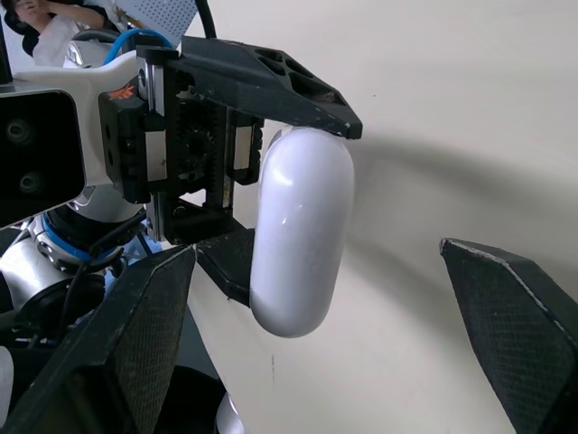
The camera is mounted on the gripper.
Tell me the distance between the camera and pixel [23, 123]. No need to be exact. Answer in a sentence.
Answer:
From the lens, pixel [23, 123] is about 12 cm away.
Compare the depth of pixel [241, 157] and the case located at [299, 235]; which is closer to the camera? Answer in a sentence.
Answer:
Looking at pixel [241, 157] and the case located at [299, 235], what sits nearer the lens is the case located at [299, 235].
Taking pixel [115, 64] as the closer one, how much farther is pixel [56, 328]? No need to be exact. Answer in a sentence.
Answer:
In this image, pixel [56, 328] is behind pixel [115, 64] by roughly 13 cm.
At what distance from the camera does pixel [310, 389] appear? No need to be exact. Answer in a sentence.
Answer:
The camera's distance to pixel [310, 389] comes out to 21 cm.
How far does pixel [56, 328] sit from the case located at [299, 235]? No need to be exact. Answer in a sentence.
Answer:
The distance of the case located at [299, 235] from pixel [56, 328] is about 29 cm.
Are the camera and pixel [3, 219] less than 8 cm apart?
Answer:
No
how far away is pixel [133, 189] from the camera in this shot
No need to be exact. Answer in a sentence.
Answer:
The camera depth at pixel [133, 189] is 13 cm.
